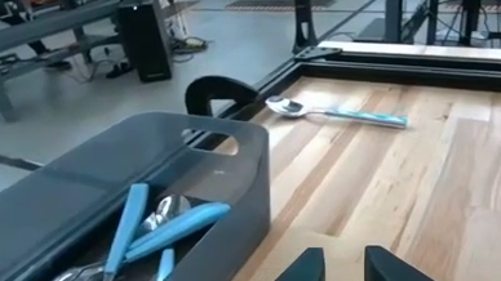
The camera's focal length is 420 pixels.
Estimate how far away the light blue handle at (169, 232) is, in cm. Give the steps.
Physical size ≈ 8.4 cm
Opposite edges: (127, 253), (226, 204)
Size in the image = √((226 − 127)² + (253 − 204)²) = 110 px
Depth = focal length × physical size ÷ size in the image = 420 × 8.4 ÷ 110 = 32.1 cm
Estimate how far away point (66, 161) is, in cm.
31.3
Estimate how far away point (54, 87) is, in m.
3.41
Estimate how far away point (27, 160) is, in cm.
239.1
